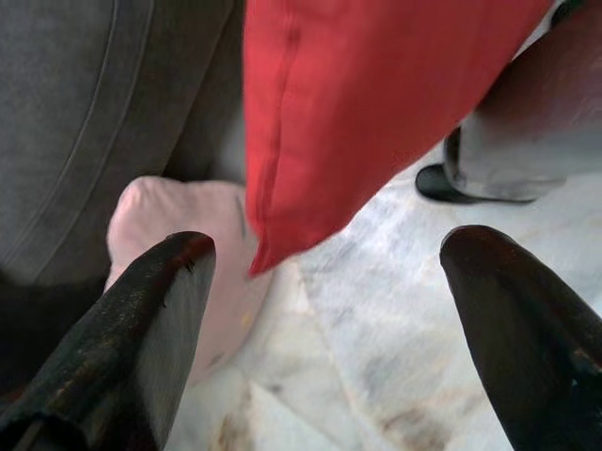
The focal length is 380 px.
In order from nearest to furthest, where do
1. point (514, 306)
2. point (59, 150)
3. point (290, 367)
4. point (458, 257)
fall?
point (514, 306), point (458, 257), point (59, 150), point (290, 367)

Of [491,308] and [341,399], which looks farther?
[341,399]

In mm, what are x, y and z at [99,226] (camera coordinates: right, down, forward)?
(-276, 1, 515)

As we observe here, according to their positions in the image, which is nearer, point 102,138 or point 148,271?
point 148,271

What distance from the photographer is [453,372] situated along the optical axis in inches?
26.52

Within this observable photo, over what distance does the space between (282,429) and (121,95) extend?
719 mm

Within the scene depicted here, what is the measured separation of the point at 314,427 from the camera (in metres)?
0.789

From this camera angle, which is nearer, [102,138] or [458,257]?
[458,257]

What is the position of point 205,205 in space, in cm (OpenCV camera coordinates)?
(-14.9, -3.2, 58.2)

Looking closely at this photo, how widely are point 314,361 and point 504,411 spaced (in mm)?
741

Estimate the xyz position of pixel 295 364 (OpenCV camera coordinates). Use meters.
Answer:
(-0.017, 0.287, 0.797)

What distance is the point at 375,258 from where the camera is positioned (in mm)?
713

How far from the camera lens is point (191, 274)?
8.5cm

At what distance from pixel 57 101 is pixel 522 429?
1.684 feet

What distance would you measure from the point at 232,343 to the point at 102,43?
503 millimetres

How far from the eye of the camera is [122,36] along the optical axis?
43.5cm

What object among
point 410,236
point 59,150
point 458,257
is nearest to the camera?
point 458,257

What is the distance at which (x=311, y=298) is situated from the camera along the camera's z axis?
0.771m

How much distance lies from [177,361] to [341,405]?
30.07 inches

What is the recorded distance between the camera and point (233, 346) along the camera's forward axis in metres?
0.702

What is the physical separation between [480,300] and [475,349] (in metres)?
0.012

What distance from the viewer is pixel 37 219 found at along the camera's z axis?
46.9 cm

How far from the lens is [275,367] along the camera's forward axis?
81.8cm
